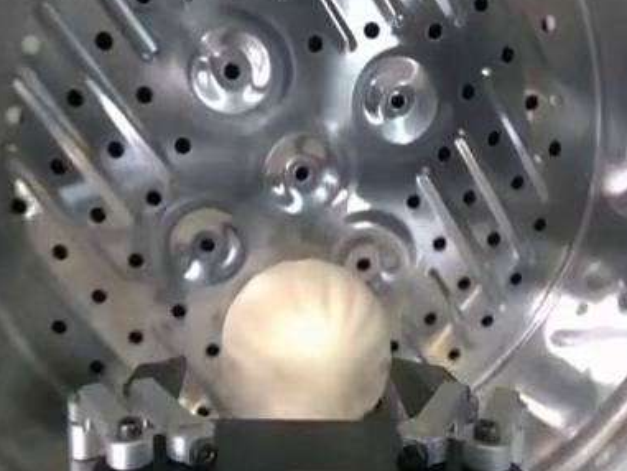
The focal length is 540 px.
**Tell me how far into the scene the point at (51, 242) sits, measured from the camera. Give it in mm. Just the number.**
219

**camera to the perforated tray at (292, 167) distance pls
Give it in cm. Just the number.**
23.8

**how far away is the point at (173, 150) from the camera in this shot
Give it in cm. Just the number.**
22.4

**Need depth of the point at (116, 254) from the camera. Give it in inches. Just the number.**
9.0

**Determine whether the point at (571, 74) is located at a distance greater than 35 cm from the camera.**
no

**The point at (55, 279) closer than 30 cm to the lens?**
yes

